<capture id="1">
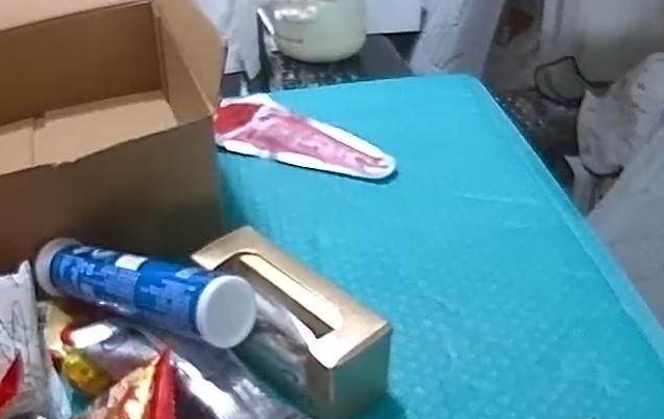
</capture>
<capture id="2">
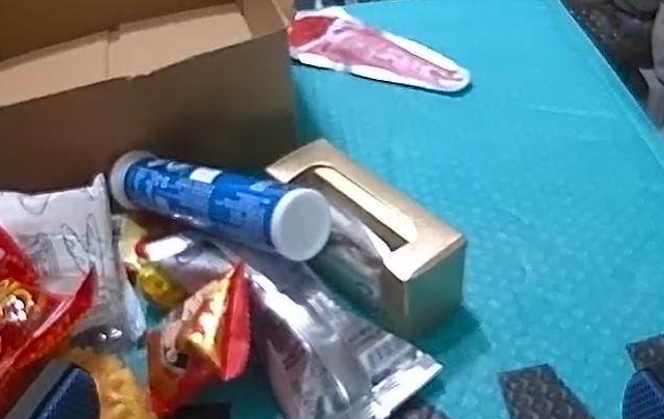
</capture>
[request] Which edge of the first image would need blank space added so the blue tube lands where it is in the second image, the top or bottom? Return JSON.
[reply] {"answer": "bottom"}
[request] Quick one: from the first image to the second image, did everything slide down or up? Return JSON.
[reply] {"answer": "up"}
